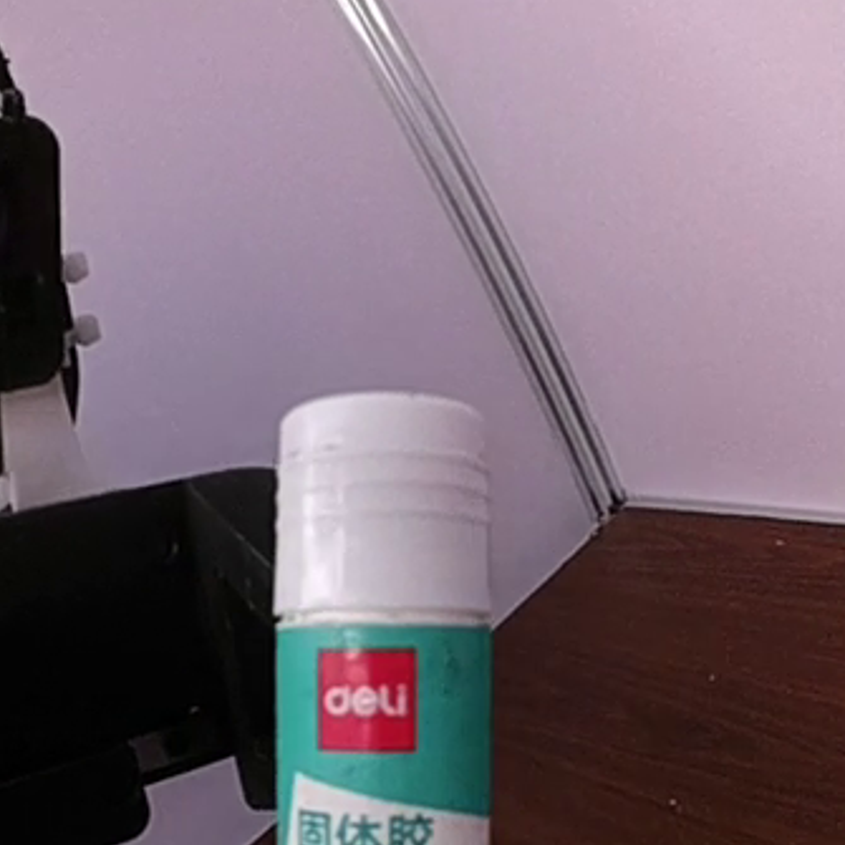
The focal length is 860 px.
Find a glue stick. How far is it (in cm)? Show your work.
Pixel: (384, 672)
Endpoints: (278, 775), (490, 775)
Apparent span = 490 - 278 = 212 px
Actual span: about 2.2 cm
Depth = focal length * actual span / apparent span = 860 * 2.2 / 212 = 8.9 cm
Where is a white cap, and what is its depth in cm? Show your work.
Pixel: (384, 470)
Endpoints: (383, 394), (383, 611)
Apparent span = 611 - 394 = 217 px
Actual span: about 2.2 cm
Depth = focal length * actual span / apparent span = 860 * 2.2 / 217 = 8.7 cm
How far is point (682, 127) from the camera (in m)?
0.549
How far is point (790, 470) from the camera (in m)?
0.659
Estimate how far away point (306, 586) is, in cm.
8.6
